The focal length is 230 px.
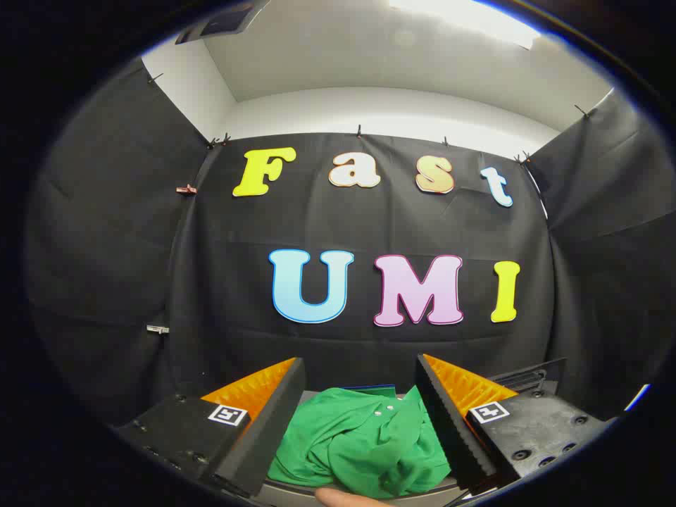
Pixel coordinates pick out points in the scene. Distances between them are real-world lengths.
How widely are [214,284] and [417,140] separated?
1.392 m

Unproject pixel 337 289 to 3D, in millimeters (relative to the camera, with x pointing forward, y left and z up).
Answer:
(899, 3, -163)

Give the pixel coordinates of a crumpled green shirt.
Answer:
[362, 440]

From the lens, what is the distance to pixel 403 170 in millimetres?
1056

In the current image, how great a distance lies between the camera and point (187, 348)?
798 mm

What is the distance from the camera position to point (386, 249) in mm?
940

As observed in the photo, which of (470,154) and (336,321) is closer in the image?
(336,321)

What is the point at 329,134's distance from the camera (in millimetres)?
1139

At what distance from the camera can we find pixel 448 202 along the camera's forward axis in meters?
1.001

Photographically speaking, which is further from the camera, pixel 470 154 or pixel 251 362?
pixel 470 154

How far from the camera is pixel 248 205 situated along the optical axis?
100.7 cm

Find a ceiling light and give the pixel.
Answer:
(469, 18)

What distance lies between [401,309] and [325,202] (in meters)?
0.626

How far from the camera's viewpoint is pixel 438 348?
805 mm

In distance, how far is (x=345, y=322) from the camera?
0.860 meters

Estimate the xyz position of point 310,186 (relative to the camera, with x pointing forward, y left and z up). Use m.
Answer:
(1.032, 0.134, 0.365)

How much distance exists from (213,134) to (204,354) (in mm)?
1579

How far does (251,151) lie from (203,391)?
58.51 inches
